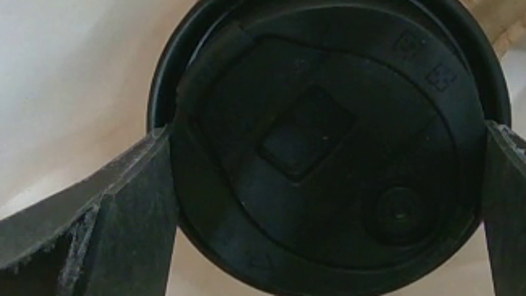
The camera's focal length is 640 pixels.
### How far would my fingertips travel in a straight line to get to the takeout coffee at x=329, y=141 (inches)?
approximately 0.3 in

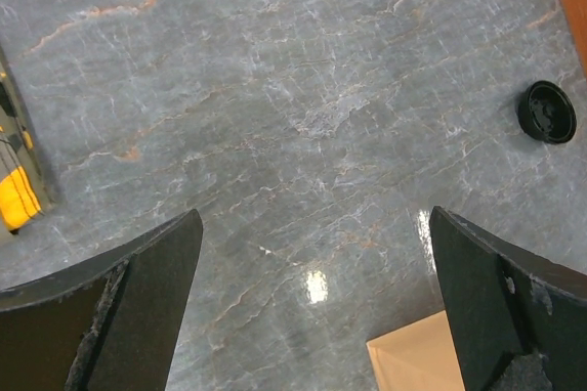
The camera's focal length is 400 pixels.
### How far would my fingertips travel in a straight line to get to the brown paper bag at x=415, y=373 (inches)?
approximately 9.7 in

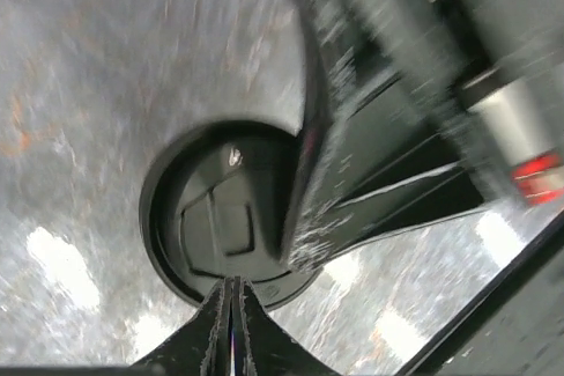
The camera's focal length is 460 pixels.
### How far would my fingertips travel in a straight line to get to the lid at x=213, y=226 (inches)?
approximately 1.6 in

